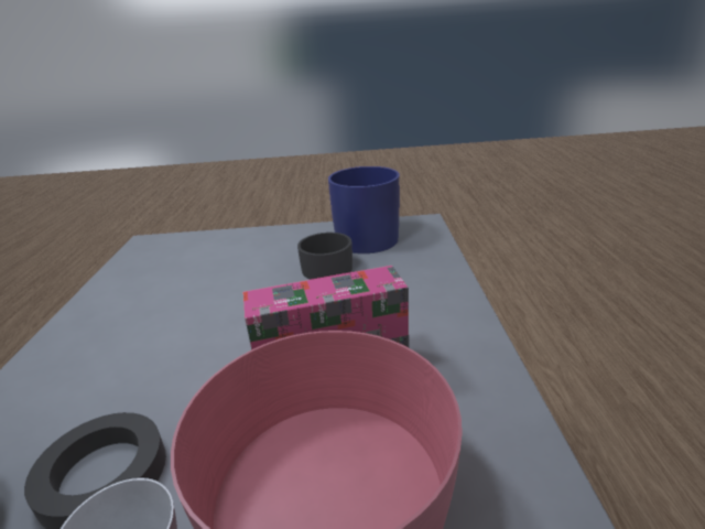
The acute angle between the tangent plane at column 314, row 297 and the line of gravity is 90 degrees.
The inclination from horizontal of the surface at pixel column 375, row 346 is 88 degrees.
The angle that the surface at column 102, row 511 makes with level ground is 82 degrees.
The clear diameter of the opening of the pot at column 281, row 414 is 21.8 cm.
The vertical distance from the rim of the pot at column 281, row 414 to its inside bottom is 9.3 cm.
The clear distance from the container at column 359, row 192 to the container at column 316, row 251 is 2.3 cm.
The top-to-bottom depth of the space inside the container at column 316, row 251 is 4.7 cm.
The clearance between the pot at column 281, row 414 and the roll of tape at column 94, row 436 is 5.9 cm.
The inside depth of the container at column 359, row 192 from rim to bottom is 12.6 cm.
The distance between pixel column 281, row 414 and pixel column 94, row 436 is 18.8 cm.
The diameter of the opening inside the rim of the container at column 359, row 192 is 12.1 cm.
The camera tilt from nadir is 63 degrees.
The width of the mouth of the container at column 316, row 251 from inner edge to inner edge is 8.2 cm.
